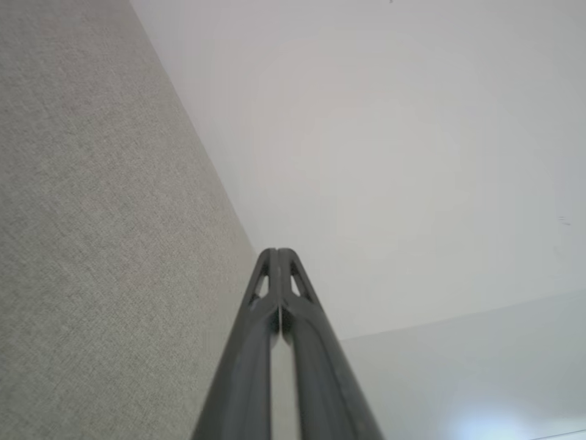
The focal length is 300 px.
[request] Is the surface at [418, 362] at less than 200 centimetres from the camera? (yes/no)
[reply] yes
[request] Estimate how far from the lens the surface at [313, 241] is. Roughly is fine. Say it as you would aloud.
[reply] sixty-nine centimetres
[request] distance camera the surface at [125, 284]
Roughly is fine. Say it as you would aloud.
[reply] twenty centimetres
